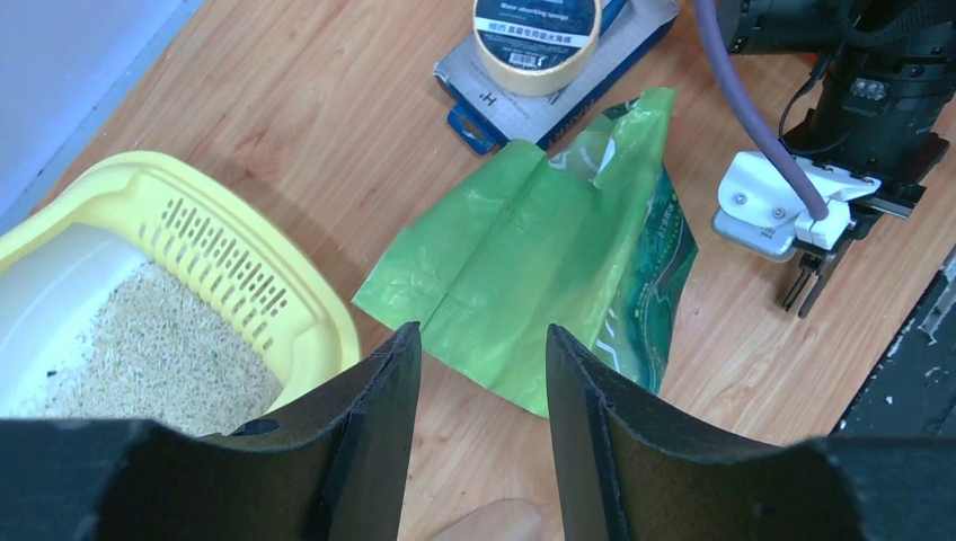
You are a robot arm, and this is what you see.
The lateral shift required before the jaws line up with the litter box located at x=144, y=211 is 25.4cm to the left.
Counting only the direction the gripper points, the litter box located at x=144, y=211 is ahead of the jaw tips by 18.2cm.
